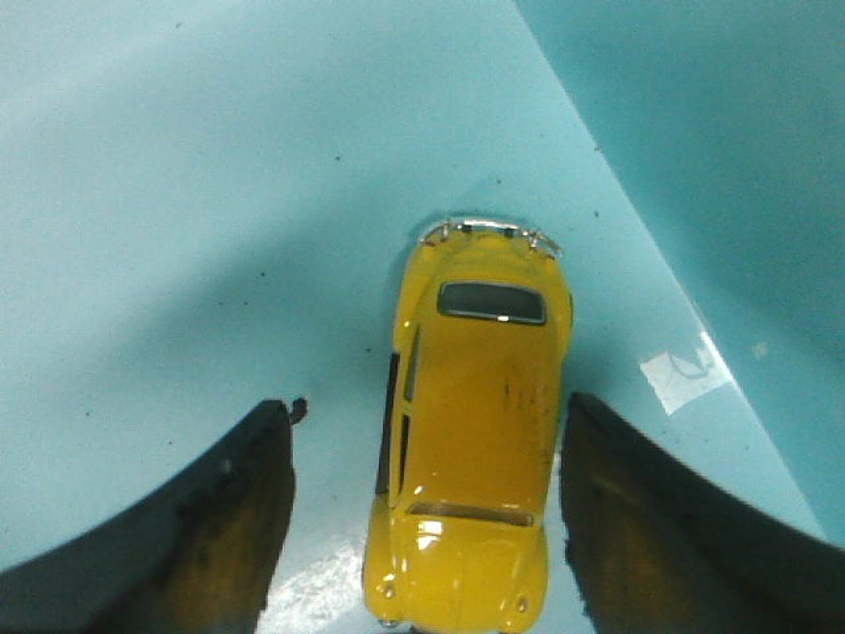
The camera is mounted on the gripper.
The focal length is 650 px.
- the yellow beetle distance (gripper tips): 49 mm
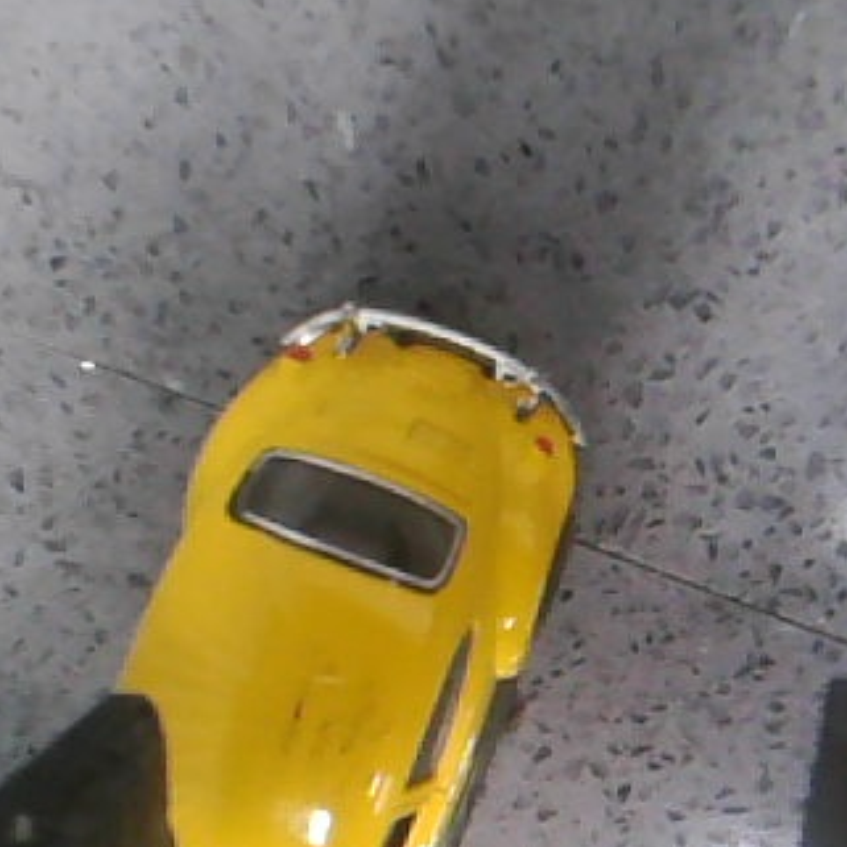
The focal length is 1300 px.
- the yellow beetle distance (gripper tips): 33 mm
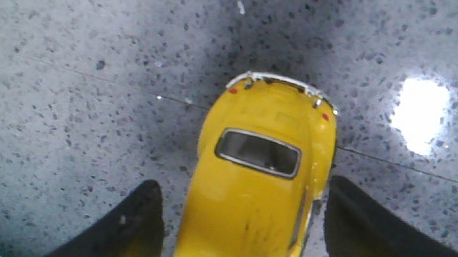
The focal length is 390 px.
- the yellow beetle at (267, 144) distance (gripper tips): 26 mm
